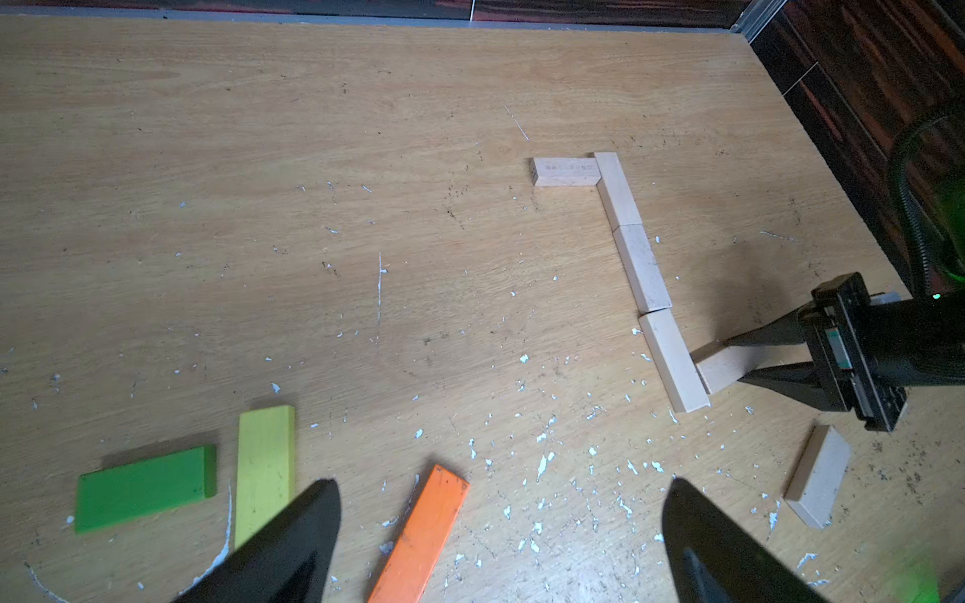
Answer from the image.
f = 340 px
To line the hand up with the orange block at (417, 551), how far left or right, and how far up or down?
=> Left by 5.0 cm, then down by 14.7 cm.
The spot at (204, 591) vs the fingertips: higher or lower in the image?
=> Lower.
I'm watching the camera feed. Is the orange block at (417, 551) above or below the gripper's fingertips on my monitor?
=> Below.
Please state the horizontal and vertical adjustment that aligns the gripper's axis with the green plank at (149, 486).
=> Left by 20.6 cm, then down by 9.3 cm.
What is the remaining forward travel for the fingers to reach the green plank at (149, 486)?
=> ~7.1 cm.
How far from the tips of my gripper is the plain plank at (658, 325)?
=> ~28.2 cm.
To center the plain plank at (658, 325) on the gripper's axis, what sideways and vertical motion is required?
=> Right by 15.9 cm, then down by 7.6 cm.
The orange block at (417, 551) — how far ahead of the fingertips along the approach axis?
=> ~6.7 cm.
